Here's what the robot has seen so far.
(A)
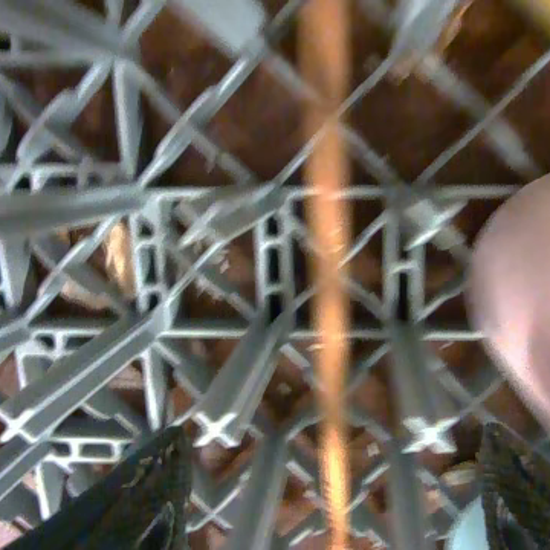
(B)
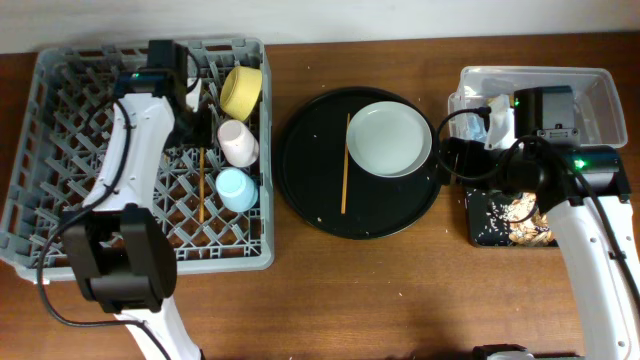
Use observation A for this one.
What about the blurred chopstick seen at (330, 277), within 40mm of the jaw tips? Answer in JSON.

{"estimate": false}

